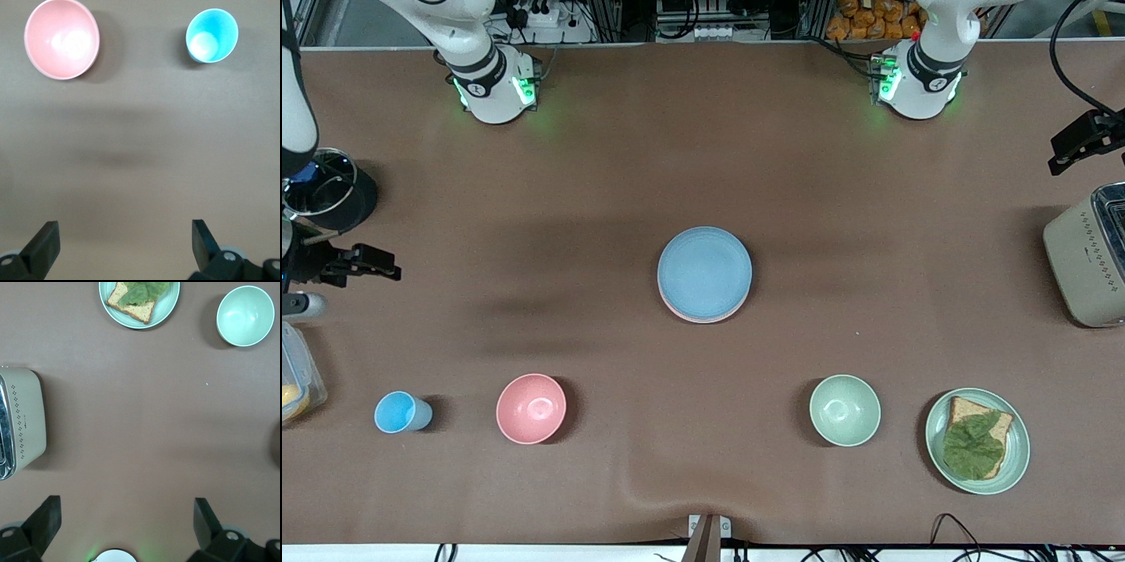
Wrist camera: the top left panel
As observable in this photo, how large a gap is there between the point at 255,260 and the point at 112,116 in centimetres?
43.9

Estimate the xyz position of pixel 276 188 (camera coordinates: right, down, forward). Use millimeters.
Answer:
(278, 99, 453)

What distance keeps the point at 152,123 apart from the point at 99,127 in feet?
0.359

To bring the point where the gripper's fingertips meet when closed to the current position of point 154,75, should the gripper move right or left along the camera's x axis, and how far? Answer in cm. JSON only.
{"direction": "right", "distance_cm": 3.7}

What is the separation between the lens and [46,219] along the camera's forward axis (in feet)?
1.728

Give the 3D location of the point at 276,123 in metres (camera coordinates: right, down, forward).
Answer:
(0.263, -0.031, 0.429)

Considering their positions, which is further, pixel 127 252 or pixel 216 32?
pixel 127 252

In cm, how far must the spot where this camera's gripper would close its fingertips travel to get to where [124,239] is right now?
38.8

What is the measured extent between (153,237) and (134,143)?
218 mm

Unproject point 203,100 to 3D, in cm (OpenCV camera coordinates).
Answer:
(12.2, -7.7, 43.6)

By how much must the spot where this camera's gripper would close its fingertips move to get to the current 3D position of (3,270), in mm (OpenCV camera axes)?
(-49, -4, -67)

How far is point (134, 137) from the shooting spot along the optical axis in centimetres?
46.5

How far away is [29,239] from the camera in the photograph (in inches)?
21.32

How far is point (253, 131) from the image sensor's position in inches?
17.19

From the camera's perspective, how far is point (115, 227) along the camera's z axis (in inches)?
20.05

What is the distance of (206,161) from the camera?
1.500 feet

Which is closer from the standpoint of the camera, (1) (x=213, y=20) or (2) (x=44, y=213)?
(1) (x=213, y=20)

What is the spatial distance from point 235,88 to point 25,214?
1.774 ft

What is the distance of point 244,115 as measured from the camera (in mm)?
433

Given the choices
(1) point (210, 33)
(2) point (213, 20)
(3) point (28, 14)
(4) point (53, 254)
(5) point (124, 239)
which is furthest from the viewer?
(5) point (124, 239)

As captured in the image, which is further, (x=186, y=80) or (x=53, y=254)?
(x=186, y=80)

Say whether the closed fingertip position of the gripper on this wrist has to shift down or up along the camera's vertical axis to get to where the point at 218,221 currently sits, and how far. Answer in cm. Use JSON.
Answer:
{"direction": "down", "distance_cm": 11.5}

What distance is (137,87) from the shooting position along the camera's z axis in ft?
1.462

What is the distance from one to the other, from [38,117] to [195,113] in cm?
32.7

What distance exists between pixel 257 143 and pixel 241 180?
80 millimetres

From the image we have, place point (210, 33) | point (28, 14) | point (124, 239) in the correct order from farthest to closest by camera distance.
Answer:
point (124, 239)
point (28, 14)
point (210, 33)

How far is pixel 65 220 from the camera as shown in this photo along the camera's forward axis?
52.1cm
